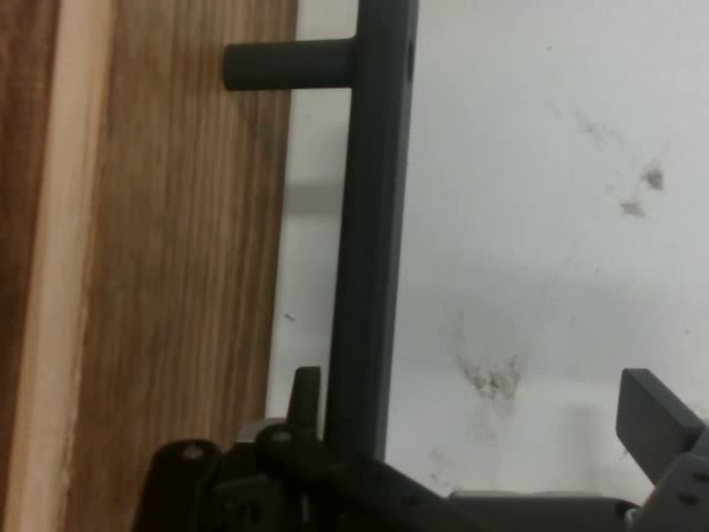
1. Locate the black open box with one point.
I can't spot any black open box.
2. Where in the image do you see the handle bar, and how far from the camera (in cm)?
(372, 221), 15.6 cm
